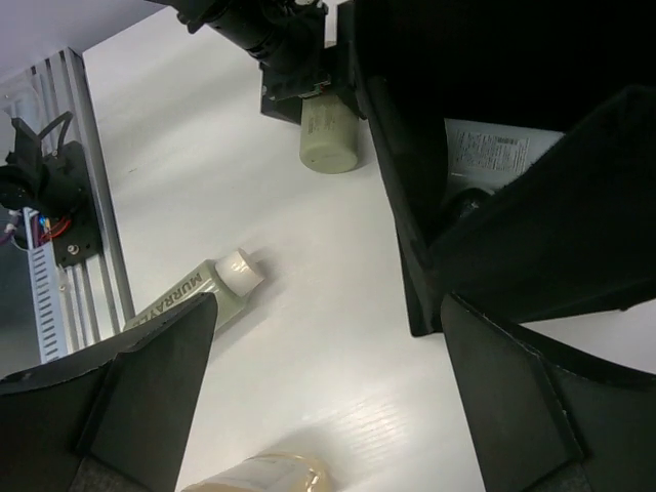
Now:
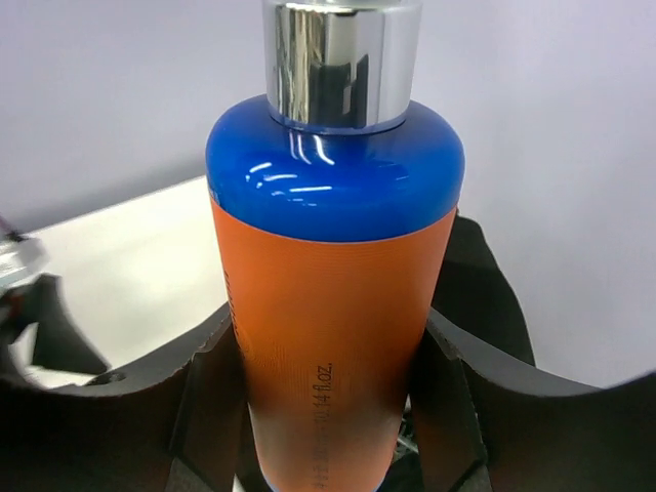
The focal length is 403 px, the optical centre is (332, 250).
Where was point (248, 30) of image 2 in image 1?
out of view
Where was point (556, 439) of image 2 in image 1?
on the gripper
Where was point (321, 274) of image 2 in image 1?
moved
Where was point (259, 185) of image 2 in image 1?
moved
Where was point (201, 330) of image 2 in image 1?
on the gripper
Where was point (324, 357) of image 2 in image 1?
moved
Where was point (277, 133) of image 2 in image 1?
moved
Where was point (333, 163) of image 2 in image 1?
moved
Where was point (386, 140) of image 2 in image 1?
moved
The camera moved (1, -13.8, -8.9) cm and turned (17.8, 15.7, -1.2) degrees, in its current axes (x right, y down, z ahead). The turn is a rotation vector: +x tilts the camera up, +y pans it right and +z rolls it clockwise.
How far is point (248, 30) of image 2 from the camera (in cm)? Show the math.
In image 1: out of view, so can't triangulate
Depth ~ 67.7 cm
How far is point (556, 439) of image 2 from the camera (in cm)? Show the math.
In image 1: it moves with the camera, so can't triangulate
Depth ~ 5.1 cm
